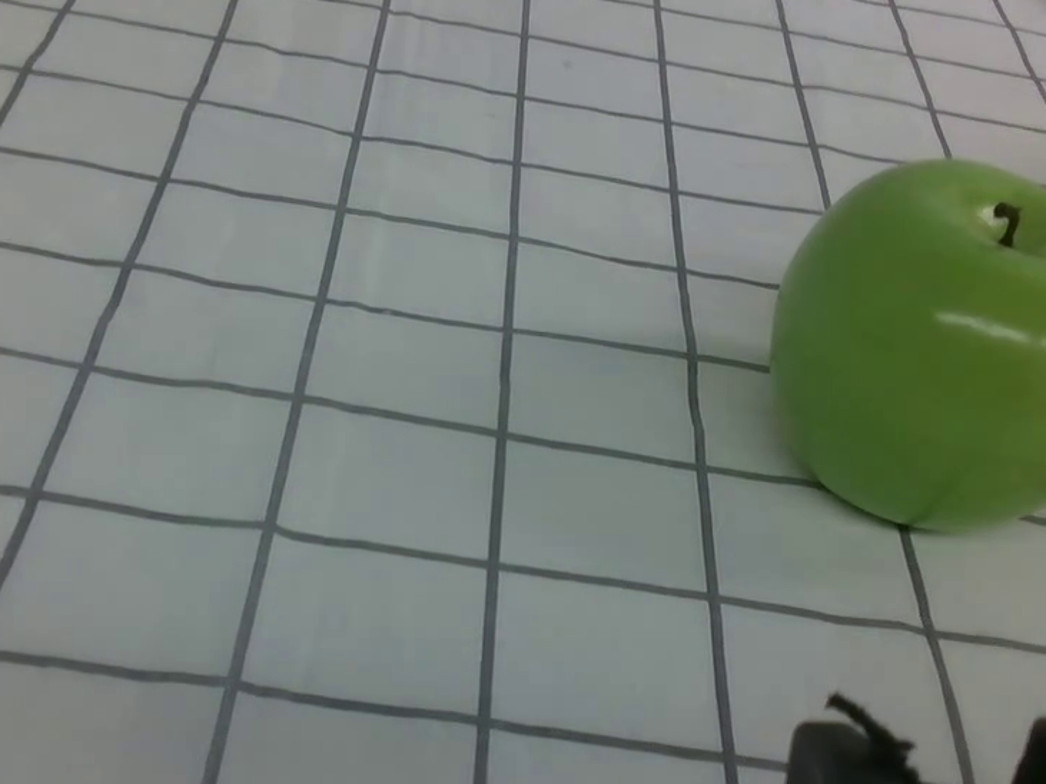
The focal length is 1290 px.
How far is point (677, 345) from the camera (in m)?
0.338
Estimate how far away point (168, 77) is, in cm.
39.1
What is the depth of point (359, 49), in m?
0.422
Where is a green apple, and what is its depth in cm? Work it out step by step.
Pixel: (962, 351)
Endpoints: (891, 519), (1027, 181)
Size in the image = √((1027 - 891)² + (519 - 181)²) = 364 px
Physical size ≈ 7.9 cm
Distance from the camera = focal length × physical size / size in the image = 1290 × 7.9 / 364 = 28.0 cm
